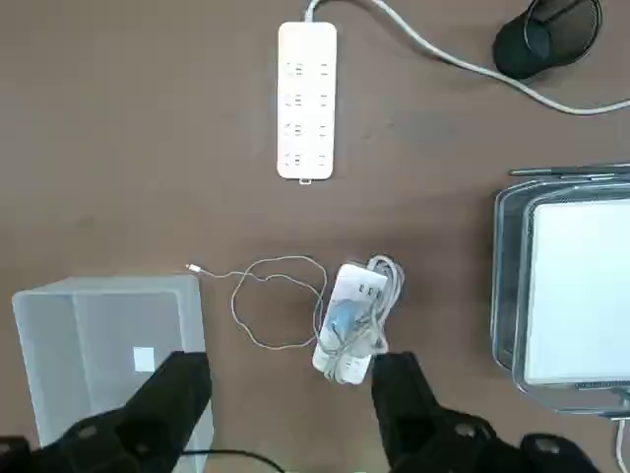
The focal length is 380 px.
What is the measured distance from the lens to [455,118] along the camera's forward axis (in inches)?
21.80

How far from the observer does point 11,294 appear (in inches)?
24.84

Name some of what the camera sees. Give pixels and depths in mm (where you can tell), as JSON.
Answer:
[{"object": "clear plastic bin", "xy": [99, 290]}, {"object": "shorter white strip", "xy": [353, 319], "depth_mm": 570}, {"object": "power strip", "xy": [307, 101], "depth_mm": 533}, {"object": "black mesh cup", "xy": [546, 33]}]

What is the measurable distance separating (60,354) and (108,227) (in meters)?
0.216

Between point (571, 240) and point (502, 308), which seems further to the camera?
point (502, 308)

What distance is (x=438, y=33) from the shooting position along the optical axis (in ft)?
1.744

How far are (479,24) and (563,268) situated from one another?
13.91 inches

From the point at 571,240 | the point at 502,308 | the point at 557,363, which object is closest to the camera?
the point at 571,240

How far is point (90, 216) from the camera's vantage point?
599mm

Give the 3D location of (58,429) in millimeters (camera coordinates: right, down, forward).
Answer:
(-407, 296, 592)

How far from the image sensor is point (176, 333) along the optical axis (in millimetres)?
635

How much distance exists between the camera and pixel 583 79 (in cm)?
53.9

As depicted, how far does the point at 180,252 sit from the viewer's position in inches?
23.90

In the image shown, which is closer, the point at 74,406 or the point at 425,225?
the point at 425,225

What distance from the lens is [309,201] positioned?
0.584 meters

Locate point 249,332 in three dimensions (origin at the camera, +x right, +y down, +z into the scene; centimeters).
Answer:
(-11.4, 15.3, 63.2)

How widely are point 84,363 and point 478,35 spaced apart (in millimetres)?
812

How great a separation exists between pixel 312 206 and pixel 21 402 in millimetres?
627
